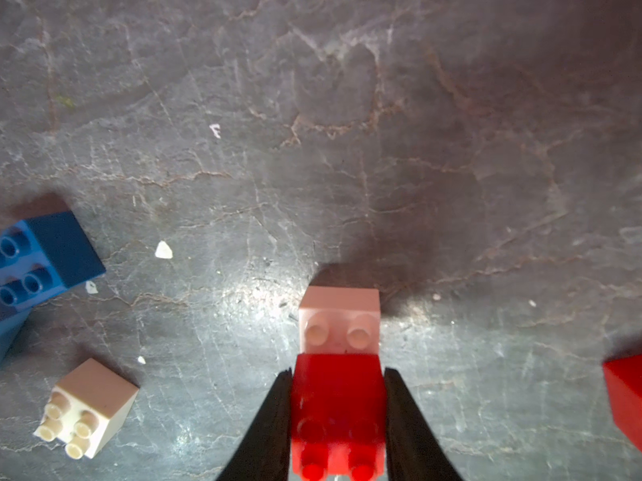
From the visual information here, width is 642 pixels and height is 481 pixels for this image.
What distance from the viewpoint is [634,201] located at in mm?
94

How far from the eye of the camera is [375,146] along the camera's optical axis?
10.4 centimetres

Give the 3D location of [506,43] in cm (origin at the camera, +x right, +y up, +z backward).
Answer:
(6.3, 6.2, -8.8)

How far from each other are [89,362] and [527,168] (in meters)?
0.23

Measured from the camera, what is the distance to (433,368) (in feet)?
0.41

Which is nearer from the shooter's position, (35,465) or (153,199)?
(153,199)

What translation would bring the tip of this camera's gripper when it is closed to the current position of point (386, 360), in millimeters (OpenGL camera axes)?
(27, -4, -32)

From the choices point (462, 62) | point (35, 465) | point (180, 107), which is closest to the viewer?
point (462, 62)

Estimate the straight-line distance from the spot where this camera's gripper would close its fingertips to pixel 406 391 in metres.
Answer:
0.03

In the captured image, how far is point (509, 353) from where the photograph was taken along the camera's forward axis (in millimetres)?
117

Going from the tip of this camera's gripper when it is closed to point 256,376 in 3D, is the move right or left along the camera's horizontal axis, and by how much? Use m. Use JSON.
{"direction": "left", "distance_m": 0.038}

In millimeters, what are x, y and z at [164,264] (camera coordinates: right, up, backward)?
(-75, -11, -133)

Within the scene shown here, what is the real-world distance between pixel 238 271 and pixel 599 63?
154 mm

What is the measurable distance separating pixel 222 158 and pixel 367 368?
3.79 inches

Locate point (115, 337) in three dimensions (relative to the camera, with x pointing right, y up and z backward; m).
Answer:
(-0.110, -0.048, -0.150)

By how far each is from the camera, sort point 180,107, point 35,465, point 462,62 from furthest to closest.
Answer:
point 35,465 → point 180,107 → point 462,62

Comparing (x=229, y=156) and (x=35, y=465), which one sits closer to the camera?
(x=229, y=156)

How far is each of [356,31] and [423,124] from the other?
3.9 cm

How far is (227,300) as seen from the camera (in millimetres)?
133

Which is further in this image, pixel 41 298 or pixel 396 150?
pixel 41 298

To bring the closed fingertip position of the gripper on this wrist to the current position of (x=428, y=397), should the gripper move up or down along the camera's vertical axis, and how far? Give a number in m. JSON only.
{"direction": "down", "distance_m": 0.021}

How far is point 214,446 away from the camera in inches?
6.30

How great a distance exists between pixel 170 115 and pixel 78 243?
0.241 feet

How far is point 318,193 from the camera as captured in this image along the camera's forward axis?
0.368ft

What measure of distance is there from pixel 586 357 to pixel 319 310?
117mm

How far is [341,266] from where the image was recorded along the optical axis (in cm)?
11.9

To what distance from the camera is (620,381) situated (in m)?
0.10
